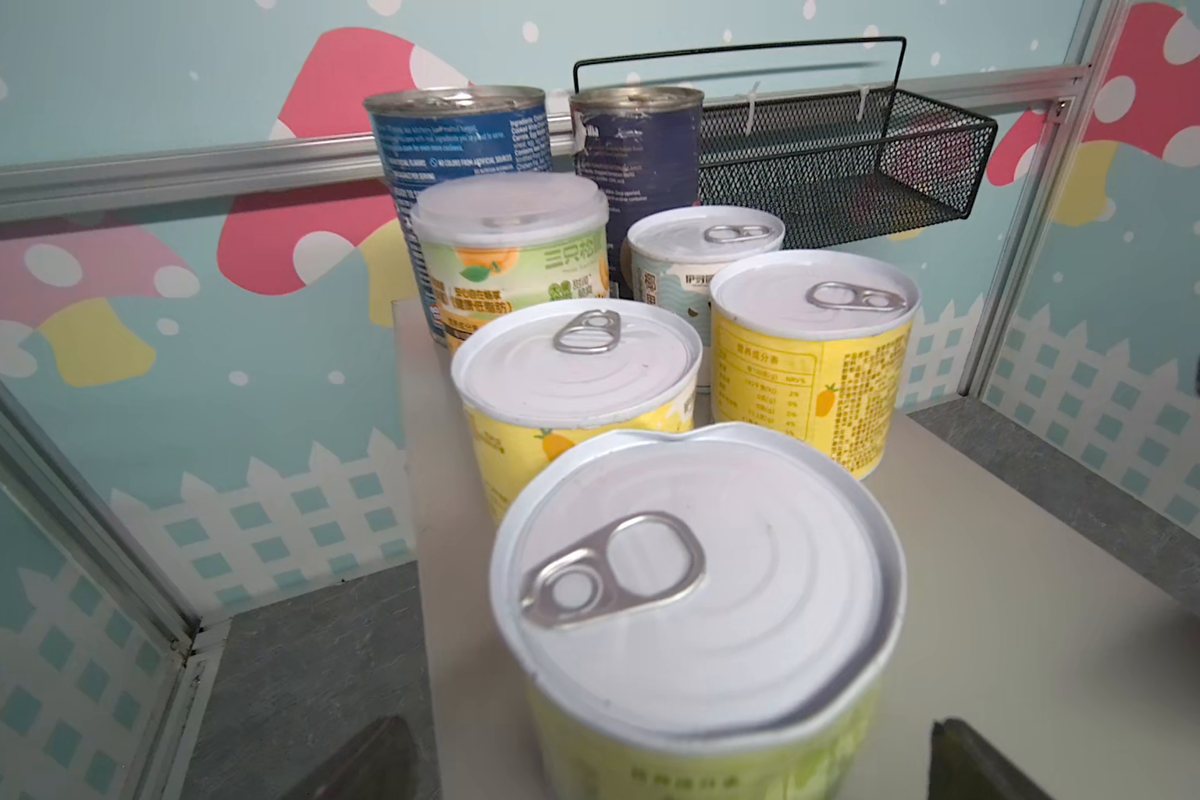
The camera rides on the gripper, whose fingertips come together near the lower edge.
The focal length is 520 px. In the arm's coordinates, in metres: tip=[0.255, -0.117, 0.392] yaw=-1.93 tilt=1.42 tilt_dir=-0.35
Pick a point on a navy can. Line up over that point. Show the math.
Navy can: at (445, 131)
Going straight down, the gripper lands at: (662, 753)
Error right in the picture ~ -0.094 m
Error up in the picture ~ 0.218 m
Picture right, in the arm's axes = (cos(yaw), sin(yaw)) = (cos(-1.93), sin(-1.93)) = (-0.352, -0.936)
Picture up, in the arm's axes = (-sin(yaw), cos(yaw)) = (0.936, -0.352)
Move = error right * picture right + error up * picture up = -0.094 * (-0.352, -0.936) + 0.218 * (0.936, -0.352) = (0.237, 0.011) m
Goal = tip + move = (0.255, -0.117) + (0.237, 0.011) = (0.492, -0.106) m
Length of the move = sqrt(0.237**2 + 0.011**2) = 0.237 m
Lined up before moving (within 0.02 m)? 0.237 >= 0.02, so no
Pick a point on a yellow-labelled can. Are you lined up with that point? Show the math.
Yellow-labelled can: at (814, 314)
Going straight down, the gripper lands at: (662, 753)
Error right in the picture ~ 0.054 m
Error up in the picture ~ 0.127 m
Picture right, in the arm's axes = (cos(yaw), sin(yaw)) = (cos(-1.93), sin(-1.93)) = (-0.352, -0.936)
Picture up, in the arm's axes = (-sin(yaw), cos(yaw)) = (0.936, -0.352)
Move = error right * picture right + error up * picture up = 0.054 * (-0.352, -0.936) + 0.127 * (0.936, -0.352) = (0.100, -0.095) m
Goal = tip + move = (0.255, -0.117) + (0.100, -0.095) = (0.355, -0.212) m
Length of the move = sqrt(0.100**2 + (-0.095)**2) = 0.138 m
Lined up (within 0.02 m)? 0.138 >= 0.02, so no
